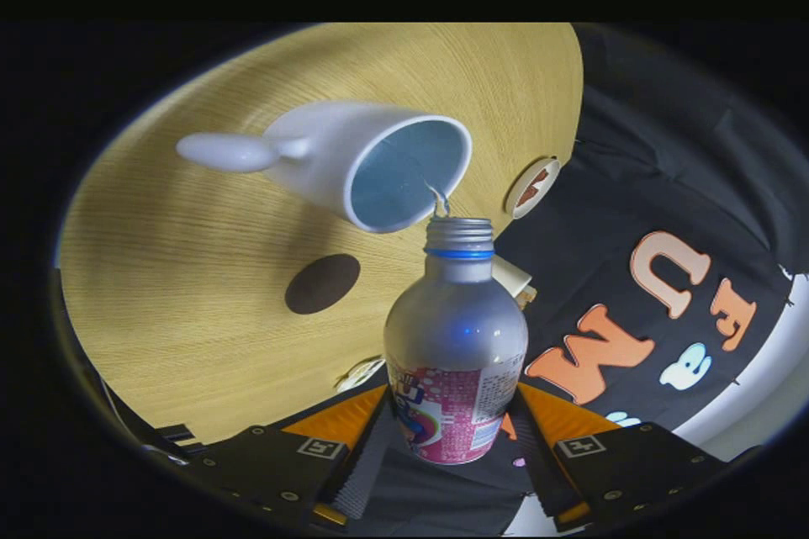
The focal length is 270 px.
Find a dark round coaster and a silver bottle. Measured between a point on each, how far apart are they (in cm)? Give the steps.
Dark round coaster: pixel (323, 283), depth ≈ 28.5 cm
Silver bottle: pixel (455, 346), depth ≈ 10.0 cm
Difference in the image plane ≈ 14.4 cm
Depth difference = 28.5 − 10.0 = 18.5 cm
Straight-line distance = √(difference in the image plane² + depth difference²) = √(14.4² + 18.5²) = 23.4 cm
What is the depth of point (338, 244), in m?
0.265
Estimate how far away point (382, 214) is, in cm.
16.3
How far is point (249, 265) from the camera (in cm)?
18.3
